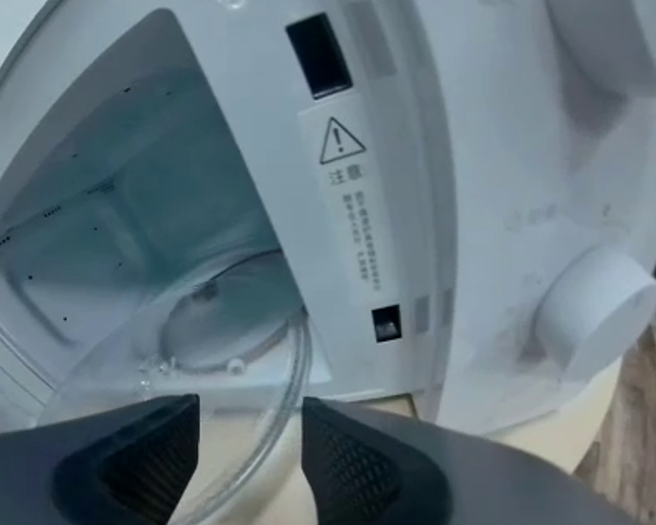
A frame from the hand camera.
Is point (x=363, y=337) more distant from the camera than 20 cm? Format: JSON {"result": false}
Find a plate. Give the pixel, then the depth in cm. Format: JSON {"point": [220, 339], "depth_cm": 18.7}
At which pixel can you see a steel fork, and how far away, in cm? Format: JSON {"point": null, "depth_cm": null}
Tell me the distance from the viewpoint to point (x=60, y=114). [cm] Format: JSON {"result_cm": 5.8}
